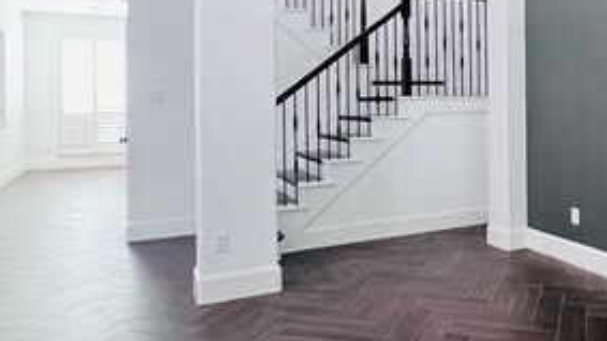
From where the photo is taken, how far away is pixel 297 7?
6126mm

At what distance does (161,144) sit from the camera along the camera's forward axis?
539cm

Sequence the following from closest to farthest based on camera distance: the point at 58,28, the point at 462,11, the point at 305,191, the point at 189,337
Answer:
the point at 189,337 → the point at 305,191 → the point at 462,11 → the point at 58,28

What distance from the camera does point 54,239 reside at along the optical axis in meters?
5.65

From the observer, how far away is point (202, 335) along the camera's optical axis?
3145 millimetres

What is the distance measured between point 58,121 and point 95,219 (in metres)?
5.14

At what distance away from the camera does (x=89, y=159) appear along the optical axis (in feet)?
36.8

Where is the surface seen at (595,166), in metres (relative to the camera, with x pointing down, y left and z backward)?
(-0.01, -1.97, -3.40)

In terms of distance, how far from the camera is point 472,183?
16.2 ft

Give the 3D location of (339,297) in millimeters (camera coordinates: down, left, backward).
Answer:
(750, -258, -3484)

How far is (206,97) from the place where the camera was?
11.3 ft

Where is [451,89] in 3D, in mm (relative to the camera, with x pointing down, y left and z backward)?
(-895, -1639, -5820)

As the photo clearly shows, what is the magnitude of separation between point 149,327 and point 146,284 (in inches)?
31.6

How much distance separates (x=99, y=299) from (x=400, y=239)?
2156 millimetres

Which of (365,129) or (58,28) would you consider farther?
(58,28)

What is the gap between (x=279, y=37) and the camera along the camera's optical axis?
5790 millimetres

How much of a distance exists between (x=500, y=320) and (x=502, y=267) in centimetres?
93

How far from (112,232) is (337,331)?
10.9 feet

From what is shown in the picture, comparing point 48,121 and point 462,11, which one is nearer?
point 462,11

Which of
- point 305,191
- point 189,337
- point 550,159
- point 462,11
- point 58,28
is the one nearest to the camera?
point 189,337

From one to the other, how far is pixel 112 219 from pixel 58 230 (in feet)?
1.69

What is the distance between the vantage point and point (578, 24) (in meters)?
3.40
